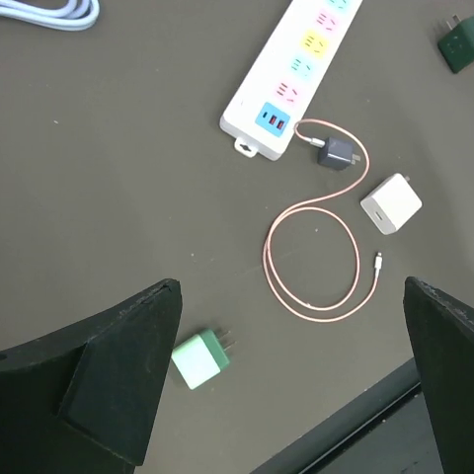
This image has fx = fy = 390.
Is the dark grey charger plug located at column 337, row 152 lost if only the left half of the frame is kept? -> yes
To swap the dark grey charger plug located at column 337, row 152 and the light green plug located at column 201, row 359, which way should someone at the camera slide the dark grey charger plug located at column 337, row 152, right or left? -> left
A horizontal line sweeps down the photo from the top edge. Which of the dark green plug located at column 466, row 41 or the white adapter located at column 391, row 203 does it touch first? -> the dark green plug
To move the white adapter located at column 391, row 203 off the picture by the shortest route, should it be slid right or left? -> right
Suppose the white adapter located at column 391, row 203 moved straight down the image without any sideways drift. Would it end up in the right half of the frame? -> yes
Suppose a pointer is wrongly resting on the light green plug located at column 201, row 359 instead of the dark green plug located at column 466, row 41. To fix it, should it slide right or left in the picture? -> right
